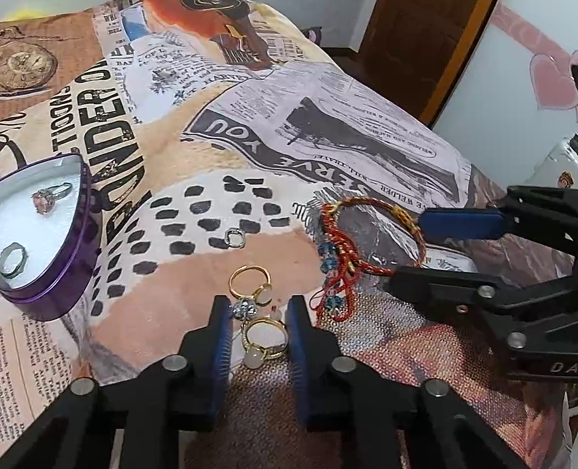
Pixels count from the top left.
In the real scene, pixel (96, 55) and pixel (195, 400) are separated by 593 millimetres, point to point.
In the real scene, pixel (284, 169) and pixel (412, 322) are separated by 115 millimetres, point to point.
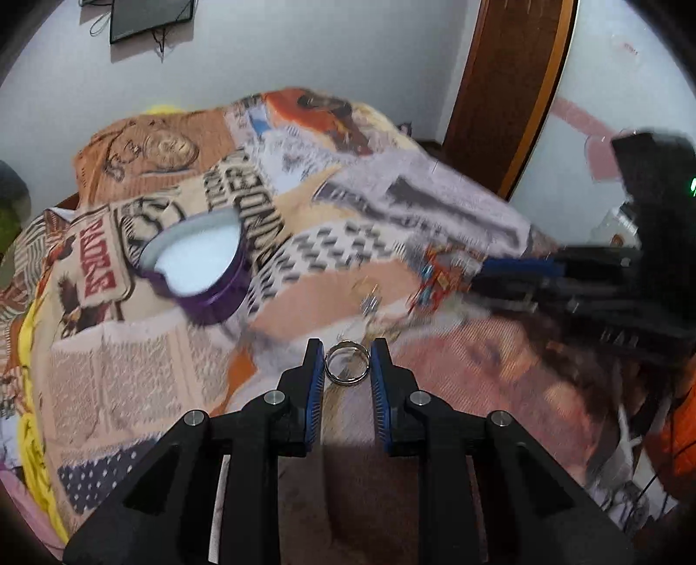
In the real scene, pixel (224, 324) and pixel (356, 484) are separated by 143 millimetres, point to point.
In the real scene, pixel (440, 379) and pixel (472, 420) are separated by 50 millimetres, point to point.
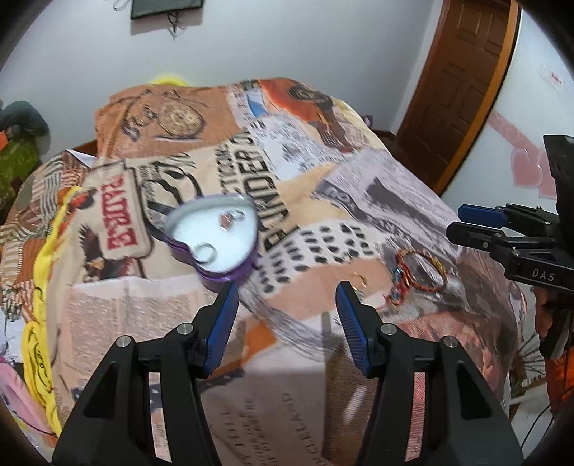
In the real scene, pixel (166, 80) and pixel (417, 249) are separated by 1431 millimetres, point to point.
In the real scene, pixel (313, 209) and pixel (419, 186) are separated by 270 millimetres, point to point.
